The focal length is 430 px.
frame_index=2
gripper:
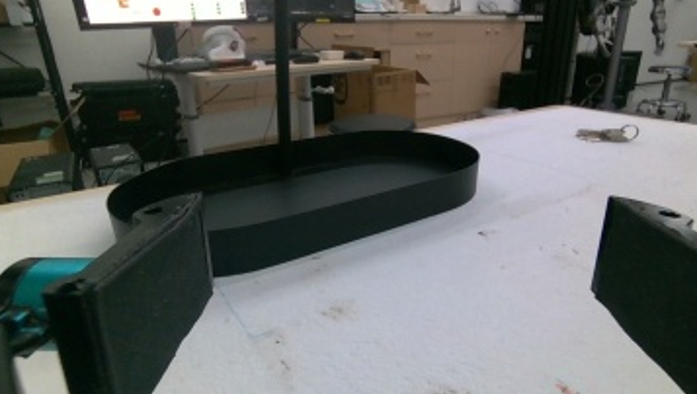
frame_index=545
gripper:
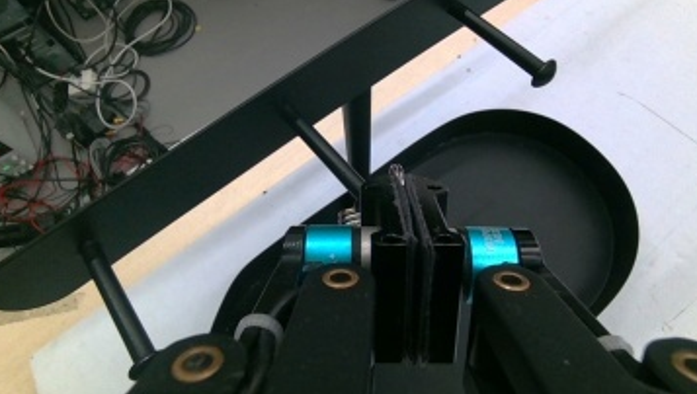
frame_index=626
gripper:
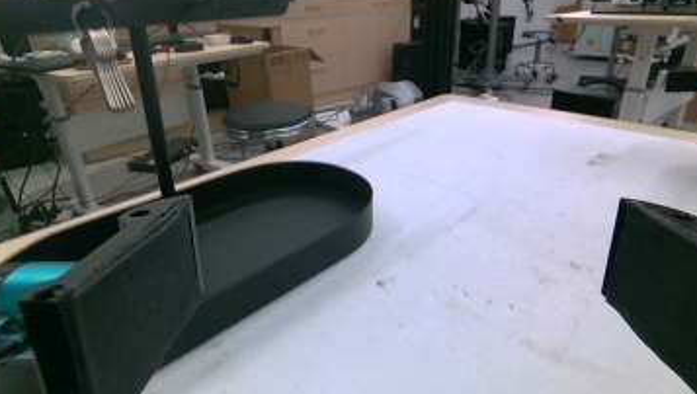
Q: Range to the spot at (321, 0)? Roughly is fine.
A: 2829 mm.
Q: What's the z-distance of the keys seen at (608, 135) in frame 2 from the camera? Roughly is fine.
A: 513 mm.
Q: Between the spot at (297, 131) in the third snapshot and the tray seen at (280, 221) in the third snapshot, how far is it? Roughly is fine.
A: 993 mm.
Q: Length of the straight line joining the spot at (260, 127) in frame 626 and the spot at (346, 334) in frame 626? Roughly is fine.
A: 1131 mm.
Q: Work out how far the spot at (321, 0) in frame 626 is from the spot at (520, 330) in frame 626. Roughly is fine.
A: 2944 mm.
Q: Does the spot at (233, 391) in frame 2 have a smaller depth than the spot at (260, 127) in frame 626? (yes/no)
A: Yes.
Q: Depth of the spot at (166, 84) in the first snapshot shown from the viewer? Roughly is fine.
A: 2421 mm.
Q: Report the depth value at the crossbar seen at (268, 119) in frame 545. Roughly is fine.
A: 124 mm.
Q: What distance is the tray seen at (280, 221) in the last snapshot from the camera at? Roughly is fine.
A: 386 mm.
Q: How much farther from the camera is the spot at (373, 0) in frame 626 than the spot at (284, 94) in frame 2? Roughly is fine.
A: 2746 mm.
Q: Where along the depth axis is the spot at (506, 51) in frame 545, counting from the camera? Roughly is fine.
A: 126 mm.
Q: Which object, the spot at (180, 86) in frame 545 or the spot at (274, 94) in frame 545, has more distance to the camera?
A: The spot at (180, 86) in frame 545.
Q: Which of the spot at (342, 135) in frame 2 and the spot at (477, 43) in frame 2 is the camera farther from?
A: The spot at (477, 43) in frame 2.
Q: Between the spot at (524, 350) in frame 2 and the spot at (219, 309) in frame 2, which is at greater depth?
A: The spot at (219, 309) in frame 2.
